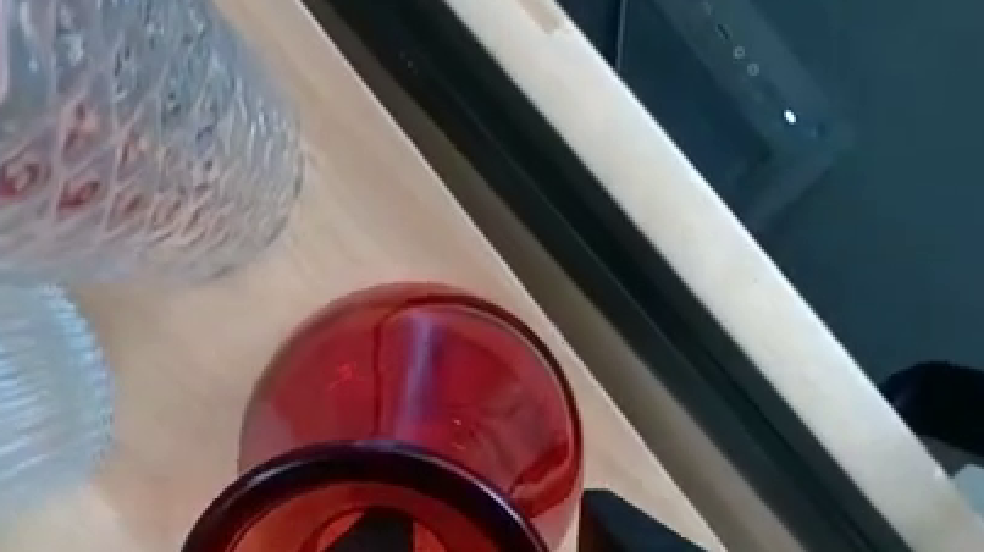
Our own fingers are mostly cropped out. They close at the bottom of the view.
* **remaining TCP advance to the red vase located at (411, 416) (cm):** 1.1
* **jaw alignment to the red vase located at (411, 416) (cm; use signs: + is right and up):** (-1.2, 1.2)
